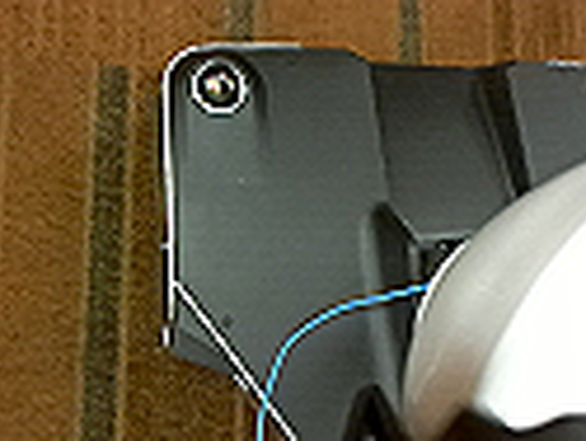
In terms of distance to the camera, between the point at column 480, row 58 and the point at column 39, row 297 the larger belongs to the point at column 480, row 58.
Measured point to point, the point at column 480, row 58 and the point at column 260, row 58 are 584mm apart.
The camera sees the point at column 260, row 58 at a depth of 463mm.
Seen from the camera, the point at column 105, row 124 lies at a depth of 692mm.
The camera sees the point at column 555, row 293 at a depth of 108mm.
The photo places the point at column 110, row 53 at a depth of 697mm.
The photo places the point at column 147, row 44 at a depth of 708mm.
